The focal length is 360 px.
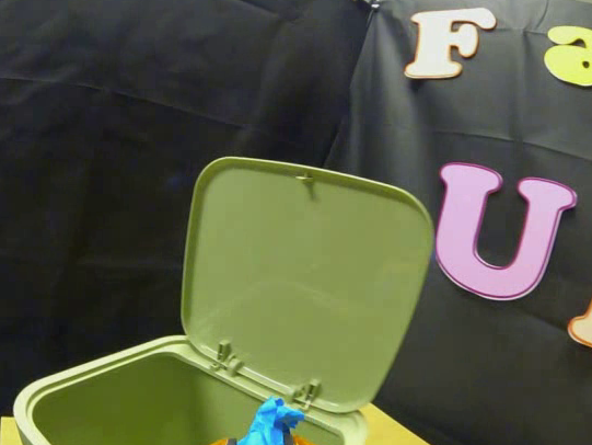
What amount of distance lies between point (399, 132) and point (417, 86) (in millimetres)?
152

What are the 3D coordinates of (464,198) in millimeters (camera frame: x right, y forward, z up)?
(361, 723, 76)

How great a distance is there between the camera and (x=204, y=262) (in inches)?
11.58

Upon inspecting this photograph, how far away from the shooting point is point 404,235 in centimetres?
23.0

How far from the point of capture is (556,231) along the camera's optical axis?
563 millimetres

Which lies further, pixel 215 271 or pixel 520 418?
pixel 520 418

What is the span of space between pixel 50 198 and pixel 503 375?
39.25 inches

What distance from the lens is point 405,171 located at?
82.2 centimetres

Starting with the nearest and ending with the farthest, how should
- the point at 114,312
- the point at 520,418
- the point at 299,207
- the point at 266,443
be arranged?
the point at 266,443 → the point at 299,207 → the point at 520,418 → the point at 114,312

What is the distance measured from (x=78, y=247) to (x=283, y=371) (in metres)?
0.613

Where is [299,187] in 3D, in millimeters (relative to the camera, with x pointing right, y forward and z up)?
(3, 259, 29)

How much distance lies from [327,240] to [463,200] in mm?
590

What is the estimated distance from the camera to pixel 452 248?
2.361ft

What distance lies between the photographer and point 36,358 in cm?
60.7

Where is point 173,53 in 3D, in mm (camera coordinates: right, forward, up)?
(-263, 737, 476)

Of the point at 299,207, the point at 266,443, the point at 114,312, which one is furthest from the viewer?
the point at 114,312

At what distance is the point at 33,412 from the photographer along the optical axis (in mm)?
144

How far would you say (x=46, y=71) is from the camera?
0.576 metres

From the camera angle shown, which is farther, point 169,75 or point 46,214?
point 169,75

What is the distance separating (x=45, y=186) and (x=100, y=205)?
13.3cm

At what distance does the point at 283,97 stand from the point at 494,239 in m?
0.626

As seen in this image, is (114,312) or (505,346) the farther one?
(114,312)

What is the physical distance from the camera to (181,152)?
79.0 cm
